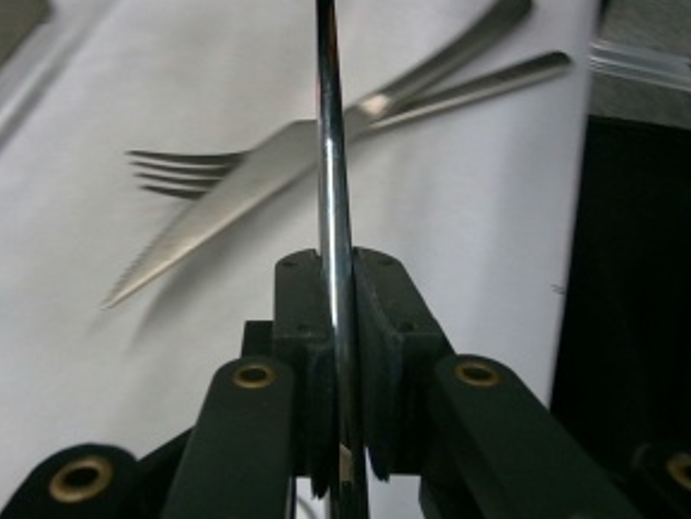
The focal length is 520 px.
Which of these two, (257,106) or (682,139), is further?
(682,139)

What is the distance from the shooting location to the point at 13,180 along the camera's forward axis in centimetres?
19.0

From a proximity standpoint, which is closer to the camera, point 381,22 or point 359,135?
point 359,135

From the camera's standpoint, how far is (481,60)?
23.4 cm

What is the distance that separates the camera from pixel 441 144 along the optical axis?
0.696ft

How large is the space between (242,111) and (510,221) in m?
0.115

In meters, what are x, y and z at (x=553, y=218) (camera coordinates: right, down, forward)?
(0.076, -0.015, 0.200)

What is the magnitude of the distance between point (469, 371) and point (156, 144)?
170mm

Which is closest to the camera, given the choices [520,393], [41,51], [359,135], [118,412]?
[520,393]

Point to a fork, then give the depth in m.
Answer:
(180, 171), 0.197 m

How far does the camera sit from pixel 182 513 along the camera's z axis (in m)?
0.047

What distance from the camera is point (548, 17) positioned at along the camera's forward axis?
0.250 metres

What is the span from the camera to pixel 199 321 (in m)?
0.171

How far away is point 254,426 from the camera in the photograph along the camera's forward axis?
60 mm

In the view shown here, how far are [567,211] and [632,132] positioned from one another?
0.151 m

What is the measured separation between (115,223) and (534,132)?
0.554ft

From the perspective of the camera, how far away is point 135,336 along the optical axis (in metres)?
0.167

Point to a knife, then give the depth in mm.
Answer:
[225,202], 174 mm

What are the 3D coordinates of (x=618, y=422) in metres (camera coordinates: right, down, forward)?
(0.107, 0.065, 0.218)
